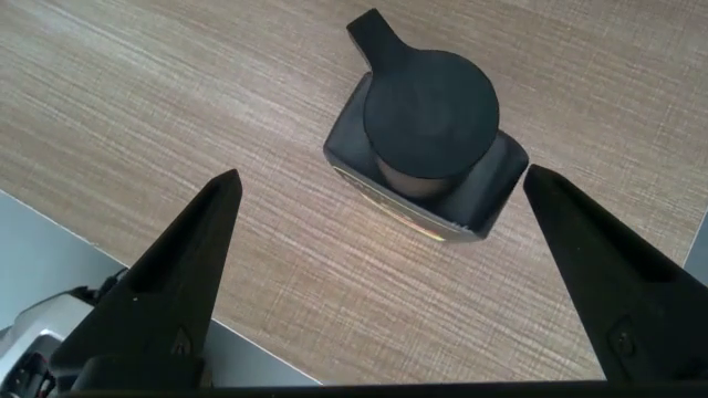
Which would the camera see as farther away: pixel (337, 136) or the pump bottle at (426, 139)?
Pixel (337, 136).
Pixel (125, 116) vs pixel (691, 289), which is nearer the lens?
Pixel (691, 289).
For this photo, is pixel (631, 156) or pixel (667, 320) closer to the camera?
Pixel (667, 320).
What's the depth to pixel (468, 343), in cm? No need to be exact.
About 20cm.
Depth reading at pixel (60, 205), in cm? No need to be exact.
About 25cm.
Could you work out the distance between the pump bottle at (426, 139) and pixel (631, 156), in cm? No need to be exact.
About 19cm.
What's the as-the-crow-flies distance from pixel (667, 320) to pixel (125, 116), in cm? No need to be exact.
About 29cm.
